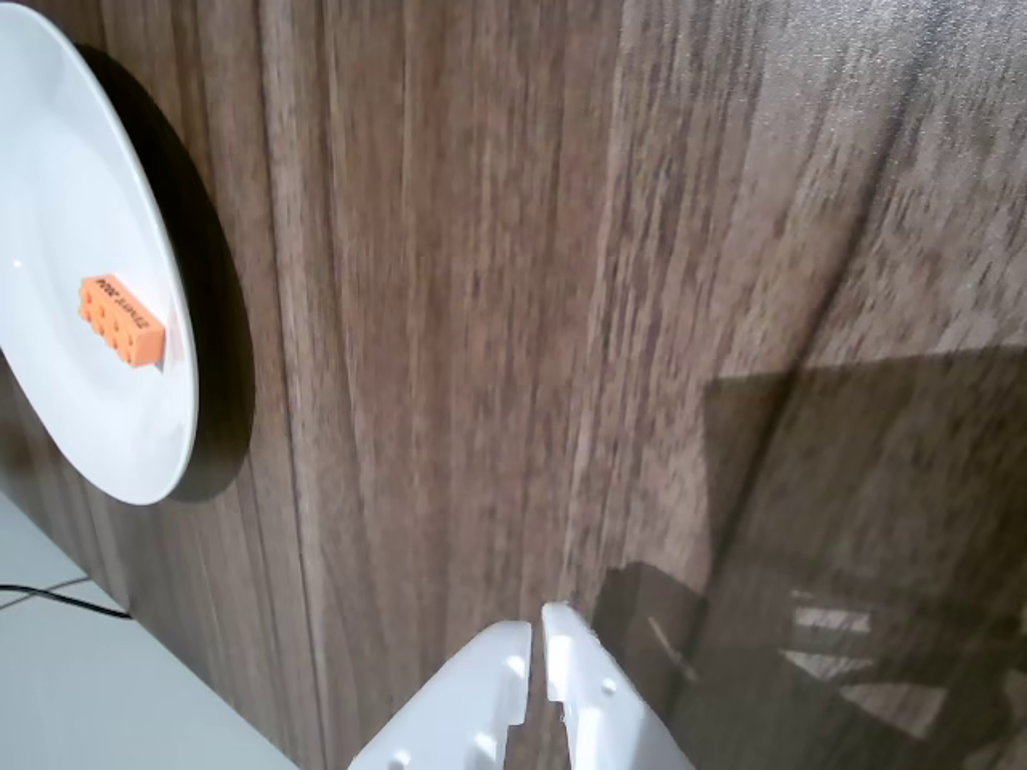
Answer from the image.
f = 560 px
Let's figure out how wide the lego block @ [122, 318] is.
Around 0.8 inches

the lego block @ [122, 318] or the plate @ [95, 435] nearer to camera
The lego block

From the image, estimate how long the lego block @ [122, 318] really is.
Around 1.6 inches

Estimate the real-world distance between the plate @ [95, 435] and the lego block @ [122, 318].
Around 3.7 inches

